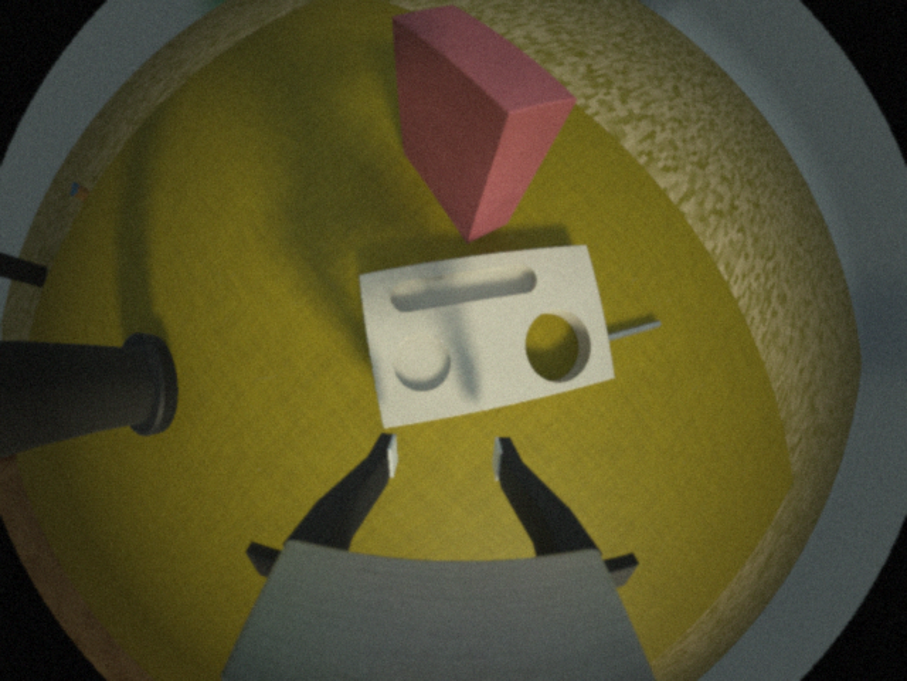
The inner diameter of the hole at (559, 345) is 0.05 metres.
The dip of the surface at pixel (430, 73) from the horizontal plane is 90 deg.
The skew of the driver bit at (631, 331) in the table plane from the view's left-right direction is 12 deg.
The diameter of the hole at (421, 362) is 0.03 metres.
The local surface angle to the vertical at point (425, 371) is 90 deg.
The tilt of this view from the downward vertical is 6 deg.
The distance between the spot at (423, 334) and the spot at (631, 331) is 0.15 metres.
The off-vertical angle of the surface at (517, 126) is 0 deg.
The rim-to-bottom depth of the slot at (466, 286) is 0.01 metres.
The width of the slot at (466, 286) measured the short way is 0.02 metres.
